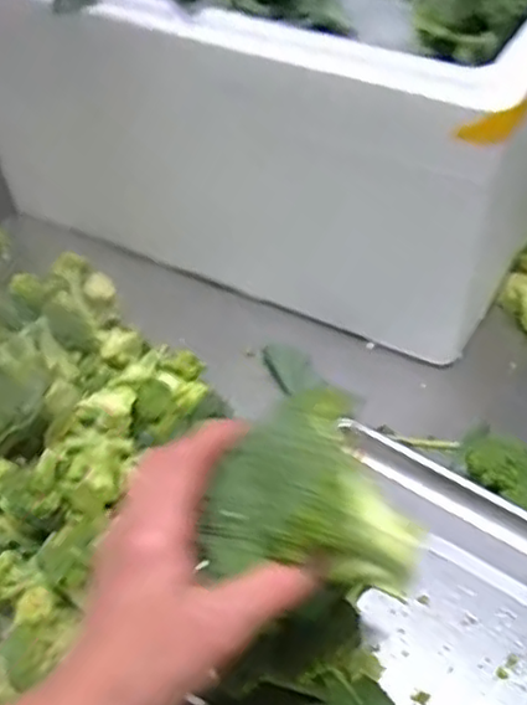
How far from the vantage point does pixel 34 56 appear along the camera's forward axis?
0.797m

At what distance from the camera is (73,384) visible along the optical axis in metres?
0.743

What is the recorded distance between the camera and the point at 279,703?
1.473ft

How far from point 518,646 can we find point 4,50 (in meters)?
0.700

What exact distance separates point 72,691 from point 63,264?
638 millimetres

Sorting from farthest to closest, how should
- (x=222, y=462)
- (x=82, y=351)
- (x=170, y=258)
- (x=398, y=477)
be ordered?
(x=170, y=258)
(x=82, y=351)
(x=398, y=477)
(x=222, y=462)

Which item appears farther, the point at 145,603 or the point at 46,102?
the point at 46,102

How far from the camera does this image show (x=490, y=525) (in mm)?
536

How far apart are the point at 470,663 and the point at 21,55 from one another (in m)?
0.678

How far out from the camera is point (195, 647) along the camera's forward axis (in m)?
0.297

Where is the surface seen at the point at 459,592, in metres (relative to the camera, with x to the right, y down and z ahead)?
(0.131, 0.160, 0.504)

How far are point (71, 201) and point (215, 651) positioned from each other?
0.700 meters

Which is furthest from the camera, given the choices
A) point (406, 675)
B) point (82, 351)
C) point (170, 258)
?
point (170, 258)

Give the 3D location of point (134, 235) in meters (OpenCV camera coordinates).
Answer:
(-0.141, -0.123, 0.892)

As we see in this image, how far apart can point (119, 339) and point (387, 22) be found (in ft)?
1.210

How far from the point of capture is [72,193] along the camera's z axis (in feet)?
2.967

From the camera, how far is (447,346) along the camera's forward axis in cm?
79.3

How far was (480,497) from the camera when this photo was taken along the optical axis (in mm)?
557

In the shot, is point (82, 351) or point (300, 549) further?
point (82, 351)

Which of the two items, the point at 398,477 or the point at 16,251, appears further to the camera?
the point at 16,251

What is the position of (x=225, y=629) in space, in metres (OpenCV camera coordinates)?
(-0.015, 0.111, 0.302)

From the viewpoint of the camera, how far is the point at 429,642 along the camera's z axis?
0.481 m

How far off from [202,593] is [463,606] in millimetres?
259
